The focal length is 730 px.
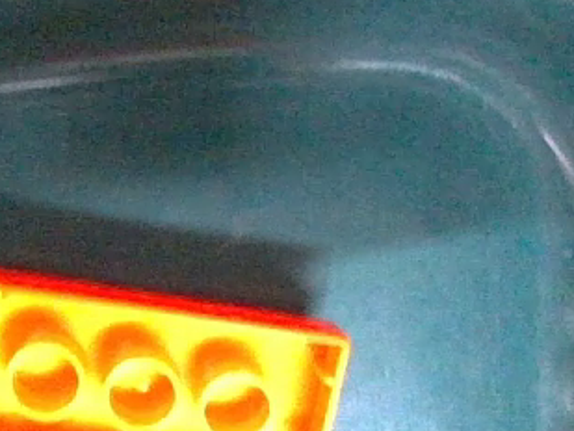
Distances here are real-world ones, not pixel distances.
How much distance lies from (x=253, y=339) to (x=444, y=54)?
57 millimetres

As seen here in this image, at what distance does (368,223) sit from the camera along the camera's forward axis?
12.9 centimetres

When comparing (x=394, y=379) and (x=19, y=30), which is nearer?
(x=19, y=30)

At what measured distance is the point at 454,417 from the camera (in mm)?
137

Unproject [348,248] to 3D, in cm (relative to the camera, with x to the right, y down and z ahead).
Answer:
(1.0, 0.6, 12.9)

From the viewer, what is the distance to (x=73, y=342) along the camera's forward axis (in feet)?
0.369

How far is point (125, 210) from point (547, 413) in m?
0.087

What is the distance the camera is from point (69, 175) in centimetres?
11.9

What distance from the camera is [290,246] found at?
0.418 feet

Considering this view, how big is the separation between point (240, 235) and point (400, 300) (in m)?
0.031

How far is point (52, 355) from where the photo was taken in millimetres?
114

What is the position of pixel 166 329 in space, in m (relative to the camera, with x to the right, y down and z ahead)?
(-0.020, 0.019, 0.116)

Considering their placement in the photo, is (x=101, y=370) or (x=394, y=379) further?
(x=394, y=379)

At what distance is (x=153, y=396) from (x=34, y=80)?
0.182 ft

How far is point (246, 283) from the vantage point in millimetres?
127

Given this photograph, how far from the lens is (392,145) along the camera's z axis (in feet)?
0.419

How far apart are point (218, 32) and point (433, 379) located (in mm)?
73

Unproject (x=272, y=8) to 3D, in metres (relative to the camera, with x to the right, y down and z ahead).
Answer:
(-0.003, -0.033, 0.119)

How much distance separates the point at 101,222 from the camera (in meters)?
0.121
